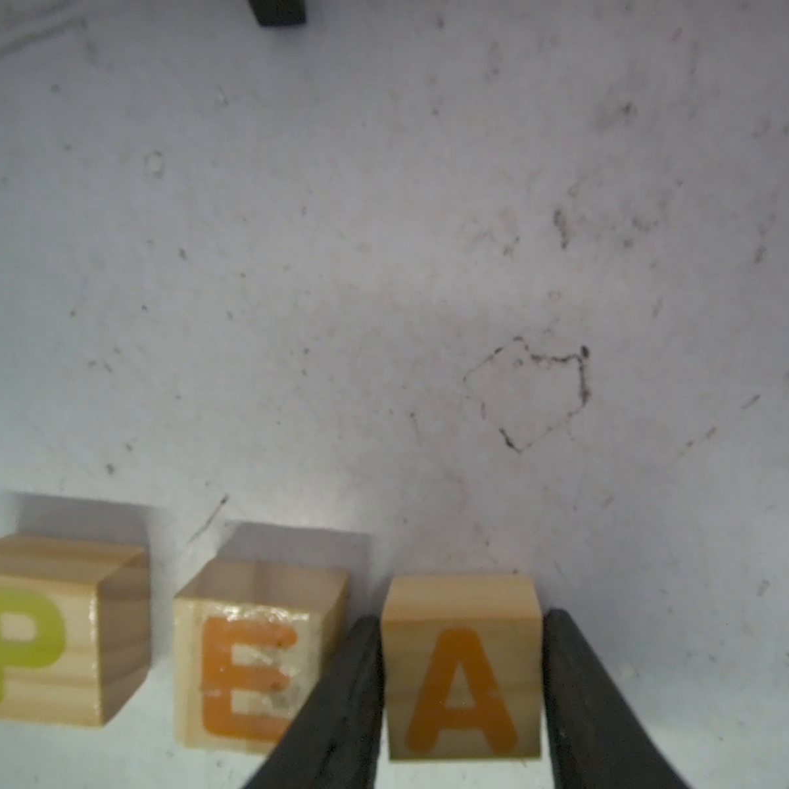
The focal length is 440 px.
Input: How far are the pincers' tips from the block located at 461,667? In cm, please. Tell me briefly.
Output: Measured from the fingertips, the block located at 461,667 is 1.2 centimeters away.
